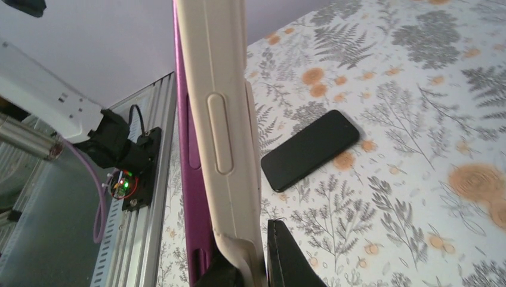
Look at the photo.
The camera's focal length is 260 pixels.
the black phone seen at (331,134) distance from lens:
38 centimeters
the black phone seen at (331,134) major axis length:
15 centimeters
